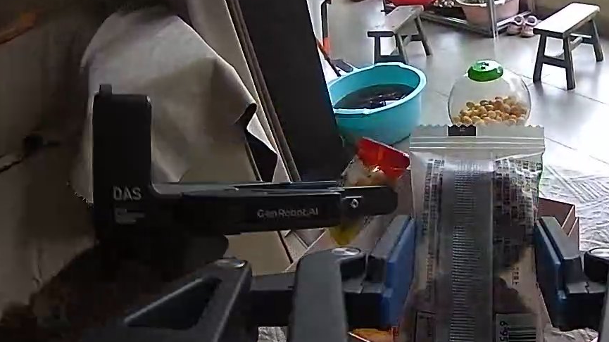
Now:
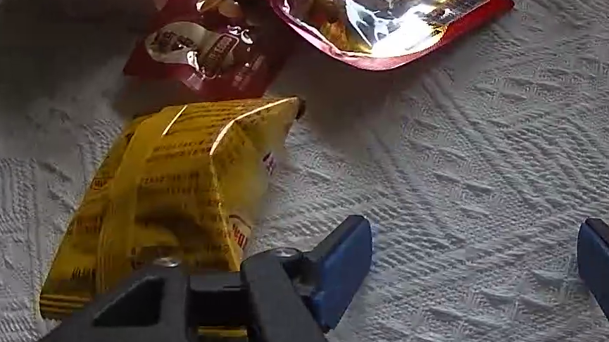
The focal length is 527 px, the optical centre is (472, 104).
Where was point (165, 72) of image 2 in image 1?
out of view
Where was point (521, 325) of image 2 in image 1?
out of view
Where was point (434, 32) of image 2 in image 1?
out of view
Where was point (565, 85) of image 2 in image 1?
out of view
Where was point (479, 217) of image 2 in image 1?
out of view
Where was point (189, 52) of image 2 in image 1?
out of view
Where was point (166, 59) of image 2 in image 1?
out of view
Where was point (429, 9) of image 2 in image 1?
out of view
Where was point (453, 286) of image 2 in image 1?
out of view
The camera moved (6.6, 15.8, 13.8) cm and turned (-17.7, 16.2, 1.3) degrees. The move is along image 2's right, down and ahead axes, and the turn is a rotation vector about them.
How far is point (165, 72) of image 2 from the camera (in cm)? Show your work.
Match in image 1: out of view, so can't triangulate
Depth ~ 19.0 cm
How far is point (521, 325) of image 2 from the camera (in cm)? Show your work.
Match in image 1: out of view, so can't triangulate
Depth ~ 14.1 cm
